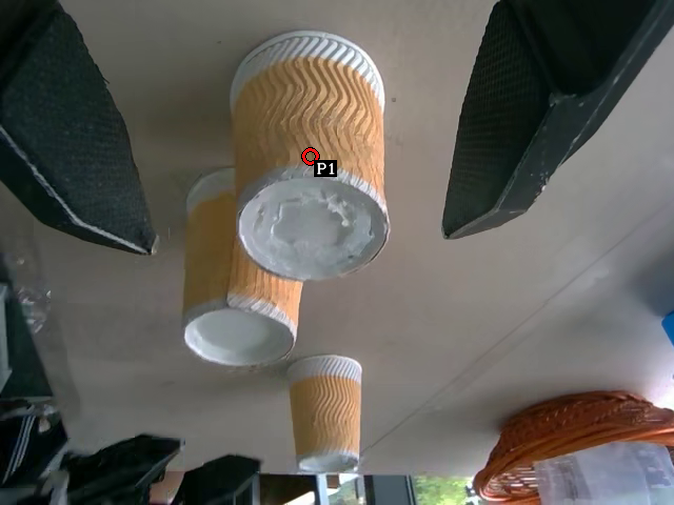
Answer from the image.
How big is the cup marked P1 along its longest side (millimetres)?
103
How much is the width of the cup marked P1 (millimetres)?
57
